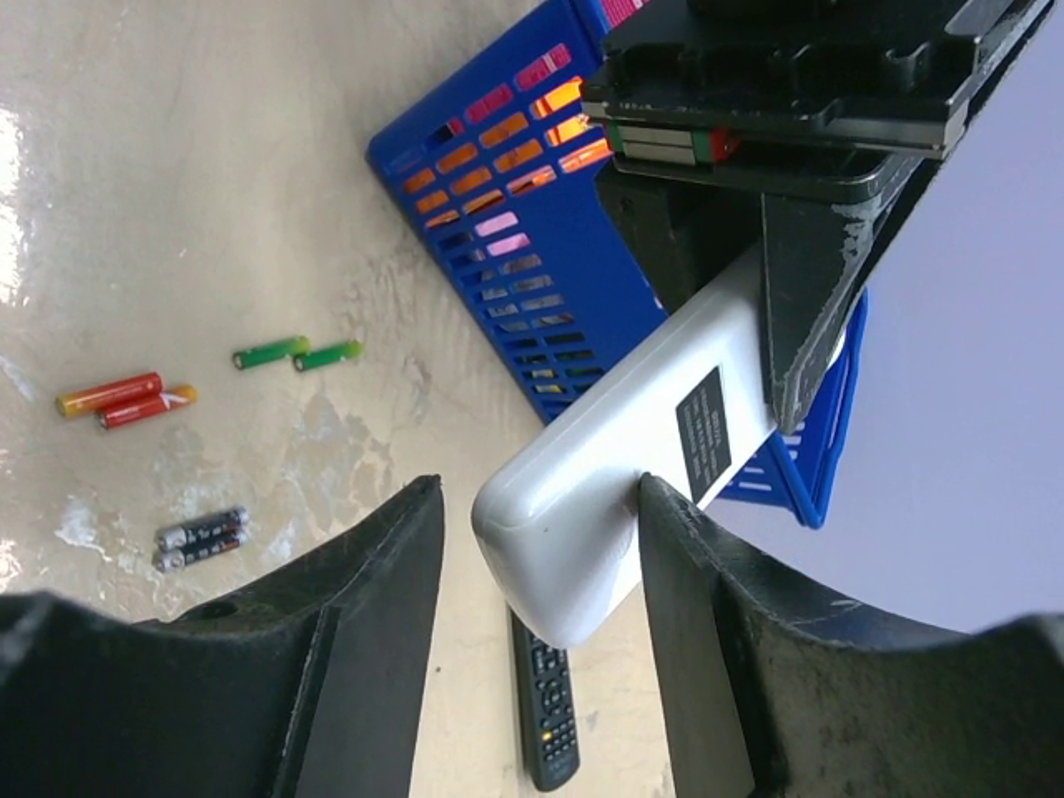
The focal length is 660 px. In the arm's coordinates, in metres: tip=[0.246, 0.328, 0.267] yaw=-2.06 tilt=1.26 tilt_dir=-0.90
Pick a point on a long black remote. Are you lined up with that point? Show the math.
Long black remote: at (544, 689)
Spot straight below the gripper: (538, 487)
Offset right in the picture ~ 0.291 m
Offset up in the picture ~ -0.128 m
Picture right, in the arm's axes = (cos(yaw), sin(yaw)) = (cos(-2.06), sin(-2.06)) = (-0.470, -0.883)
Picture up, in the arm's axes = (-sin(yaw), cos(yaw)) = (0.883, -0.470)
Move = offset right * picture right + offset up * picture up = 0.291 * (-0.470, -0.883) + (-0.128) * (0.883, -0.470) = (-0.250, -0.197) m
New position = tip + move = (0.246, 0.328) + (-0.250, -0.197) = (-0.004, 0.131) m
Length of the move = sqrt((-0.250)**2 + (-0.197)**2) = 0.318 m
Lined up (within 0.02 m)? 0.318 >= 0.02, so no
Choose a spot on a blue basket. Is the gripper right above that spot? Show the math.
Blue basket: at (489, 165)
Spot straight below the gripper: (538, 487)
Offset right in the picture ~ 0.136 m, ignoring height (the point only appears left of the landing spot because of the viewpoint)
Offset up in the picture ~ 0.202 m
Picture right, in the arm's axes = (cos(yaw), sin(yaw)) = (cos(-2.06), sin(-2.06)) = (-0.470, -0.883)
Picture up, in the arm's axes = (-sin(yaw), cos(yaw)) = (0.883, -0.470)
Move = offset right * picture right + offset up * picture up = 0.136 * (-0.470, -0.883) + 0.202 * (0.883, -0.470) = (0.114, -0.215) m
New position = tip + move = (0.246, 0.328) + (0.114, -0.215) = (0.360, 0.113) m
Length of the move = sqrt(0.114**2 + (-0.215)**2) = 0.243 m
Lined up (within 0.02 m)? 0.243 >= 0.02, so no
